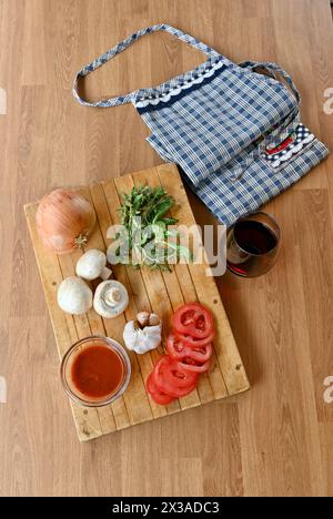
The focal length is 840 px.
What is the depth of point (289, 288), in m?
1.248
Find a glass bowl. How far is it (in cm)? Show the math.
Pixel: (72, 359)
Edges: (73, 400), (114, 341)
Span in the image = √((114 - 73)² + (400 - 341)²) = 72 px
True span ≈ 10.1 cm
Distance = focal length · true span / span in the image = 840 · 10.1 / 72 = 117.8 cm
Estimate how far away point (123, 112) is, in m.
1.342
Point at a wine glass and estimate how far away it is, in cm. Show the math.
Pixel: (253, 245)
Edges: (240, 275), (265, 213)
Span in the image = √((265 - 240)² + (275 - 213)²) = 67 px
True span ≈ 9.6 cm
Distance = focal length · true span / span in the image = 840 · 9.6 / 67 = 120.4 cm
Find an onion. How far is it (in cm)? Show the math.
Pixel: (64, 221)
Edges: (61, 253), (67, 190)
Span in the image = √((67 - 61)² + (253 - 190)²) = 63 px
True span ≈ 9.1 cm
Distance = focal length · true span / span in the image = 840 · 9.1 / 63 = 121.3 cm
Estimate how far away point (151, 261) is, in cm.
122.6
